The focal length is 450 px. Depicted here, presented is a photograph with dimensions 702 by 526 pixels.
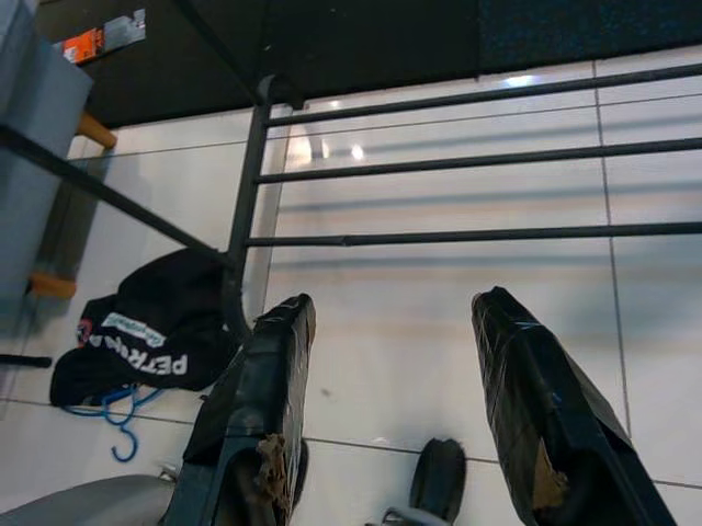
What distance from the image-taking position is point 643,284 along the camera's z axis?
1.866 feet

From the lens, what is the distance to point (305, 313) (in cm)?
10.3

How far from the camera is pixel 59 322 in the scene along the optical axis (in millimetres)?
853

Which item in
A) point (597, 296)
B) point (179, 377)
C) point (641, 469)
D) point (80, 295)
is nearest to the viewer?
point (641, 469)

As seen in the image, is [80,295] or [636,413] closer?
[636,413]

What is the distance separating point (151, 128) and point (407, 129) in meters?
0.554

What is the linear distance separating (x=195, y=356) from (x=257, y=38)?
0.642m

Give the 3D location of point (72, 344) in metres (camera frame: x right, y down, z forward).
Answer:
(-0.524, 0.152, 0.826)

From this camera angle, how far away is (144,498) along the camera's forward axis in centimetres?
36.6

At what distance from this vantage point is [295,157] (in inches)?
31.70

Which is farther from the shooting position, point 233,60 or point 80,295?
point 80,295

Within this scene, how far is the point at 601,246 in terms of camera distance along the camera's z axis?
23.48 inches

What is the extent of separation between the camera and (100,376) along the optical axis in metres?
0.755

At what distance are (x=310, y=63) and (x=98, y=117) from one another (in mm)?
506

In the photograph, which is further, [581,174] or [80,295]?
[80,295]

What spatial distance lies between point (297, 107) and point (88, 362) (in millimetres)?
587

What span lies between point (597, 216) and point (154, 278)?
0.699m

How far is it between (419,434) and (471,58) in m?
0.601

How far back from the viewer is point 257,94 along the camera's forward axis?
69.3cm

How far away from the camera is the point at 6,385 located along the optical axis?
84.7 centimetres

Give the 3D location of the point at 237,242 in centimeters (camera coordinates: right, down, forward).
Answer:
(-16.5, -2.9, 63.6)

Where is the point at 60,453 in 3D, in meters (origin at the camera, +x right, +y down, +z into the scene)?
(-0.505, 0.328, 0.765)

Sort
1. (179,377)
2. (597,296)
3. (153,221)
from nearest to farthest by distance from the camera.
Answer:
1. (153,221)
2. (597,296)
3. (179,377)
